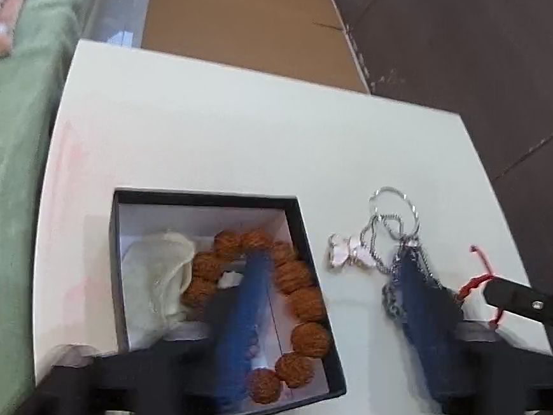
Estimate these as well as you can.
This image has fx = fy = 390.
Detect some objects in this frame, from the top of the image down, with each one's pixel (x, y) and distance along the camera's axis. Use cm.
1. silver chain: [368, 237], 30.8 cm
2. white bow charm: [342, 251], 28.2 cm

